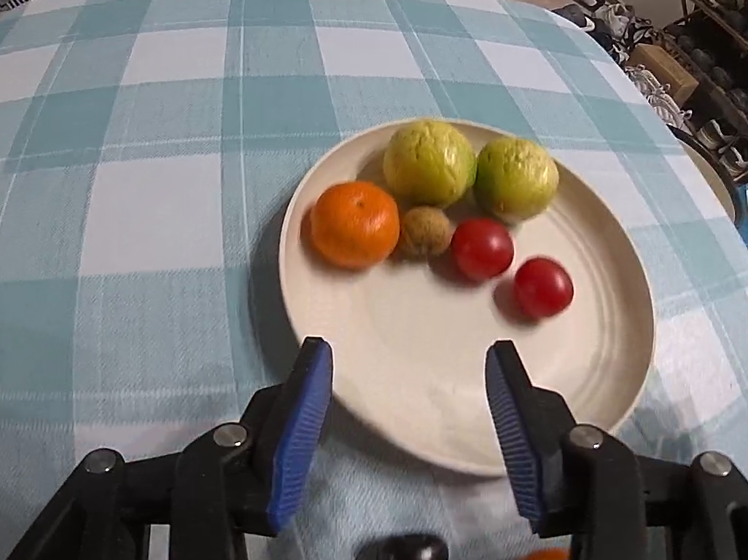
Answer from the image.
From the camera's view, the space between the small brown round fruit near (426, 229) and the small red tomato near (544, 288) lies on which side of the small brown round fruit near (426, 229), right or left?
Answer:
Right.
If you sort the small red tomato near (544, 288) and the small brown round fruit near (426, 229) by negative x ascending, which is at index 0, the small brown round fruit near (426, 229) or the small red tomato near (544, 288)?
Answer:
The small red tomato.
